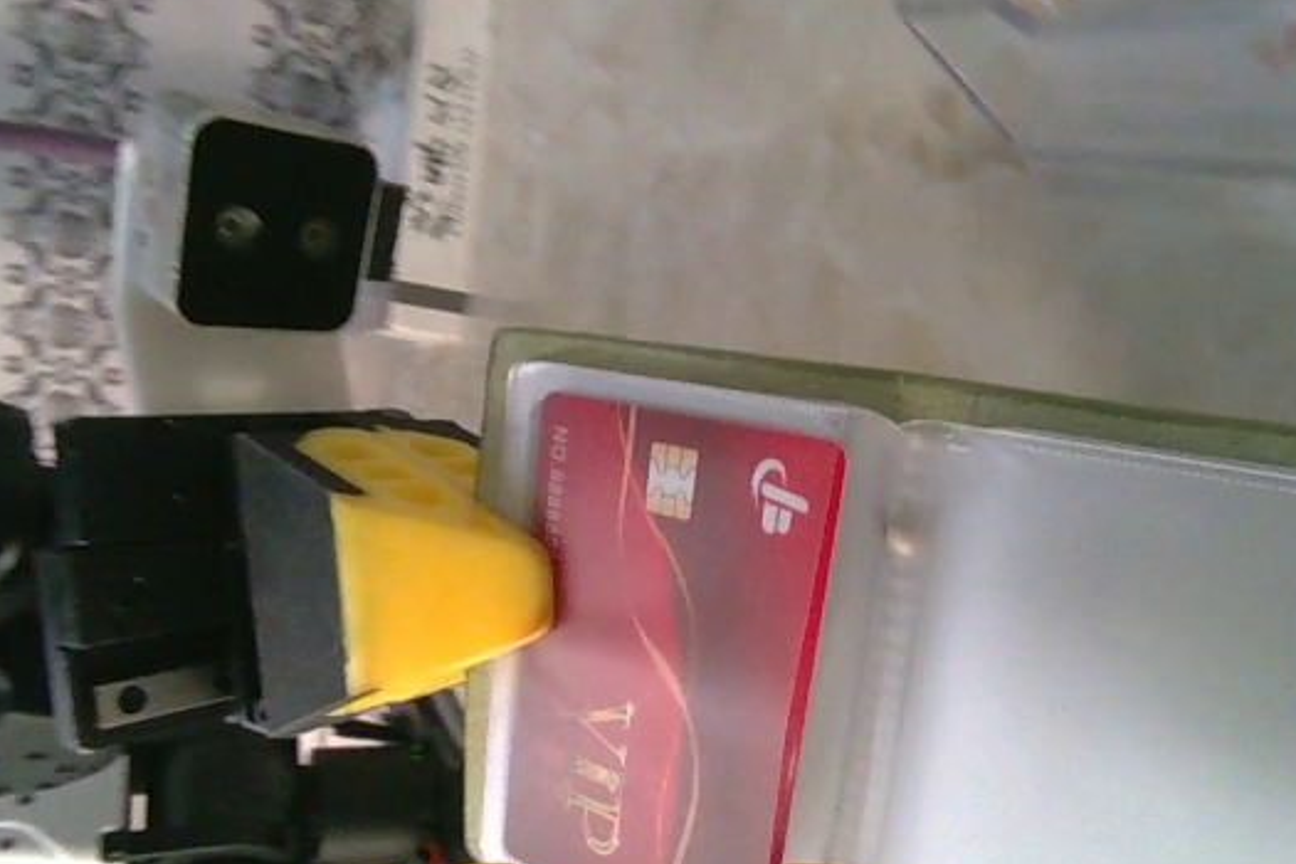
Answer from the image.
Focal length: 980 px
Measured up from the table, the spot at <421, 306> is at 24 mm.
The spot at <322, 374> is 118 mm above the table.
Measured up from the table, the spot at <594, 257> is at 0 mm.
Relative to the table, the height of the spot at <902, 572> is 55 mm.
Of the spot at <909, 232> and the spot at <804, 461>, the spot at <804, 461> is higher.
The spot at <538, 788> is 88 mm above the table.
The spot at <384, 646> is 115 mm above the table.
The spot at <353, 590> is 121 mm above the table.
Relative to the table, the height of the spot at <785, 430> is 73 mm.
